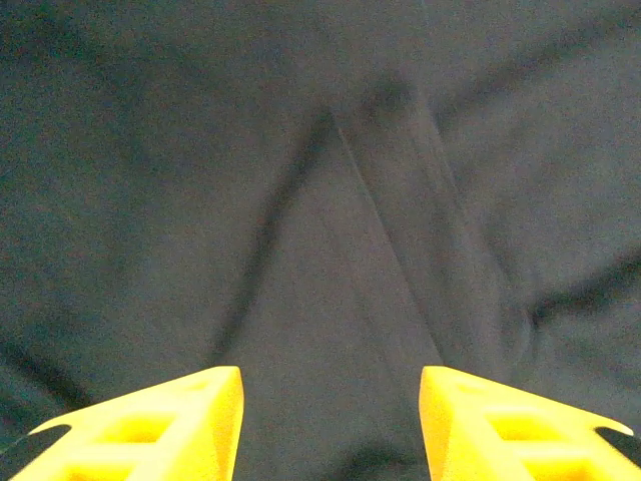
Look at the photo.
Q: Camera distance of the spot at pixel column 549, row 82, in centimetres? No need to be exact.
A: Approximately 17cm.
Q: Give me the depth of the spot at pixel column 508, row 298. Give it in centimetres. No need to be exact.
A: I'd say 18cm.
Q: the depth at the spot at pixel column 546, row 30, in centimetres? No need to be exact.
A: The camera is 17cm from the spot at pixel column 546, row 30.
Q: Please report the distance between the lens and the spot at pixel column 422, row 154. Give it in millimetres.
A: About 169mm from the camera.
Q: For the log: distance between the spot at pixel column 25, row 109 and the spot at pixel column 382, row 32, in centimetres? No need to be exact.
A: 15cm or so.
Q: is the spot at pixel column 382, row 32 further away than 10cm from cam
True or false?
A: true
